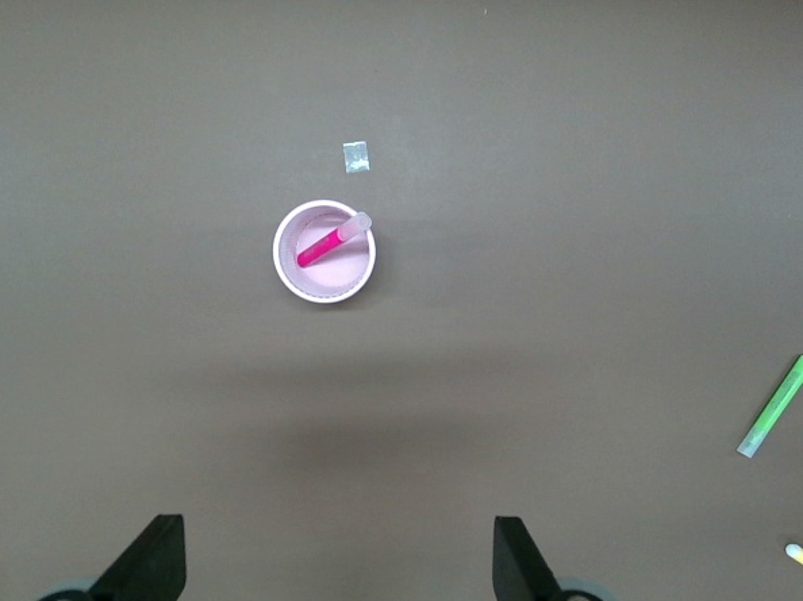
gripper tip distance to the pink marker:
32.7 centimetres.
